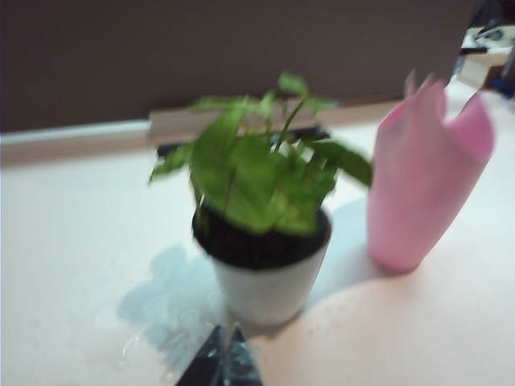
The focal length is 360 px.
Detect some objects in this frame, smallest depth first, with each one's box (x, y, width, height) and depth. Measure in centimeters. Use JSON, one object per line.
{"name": "potted green plant", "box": [150, 73, 222, 252], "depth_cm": 22.7}
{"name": "pink vase", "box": [368, 79, 126, 194], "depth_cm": 36.0}

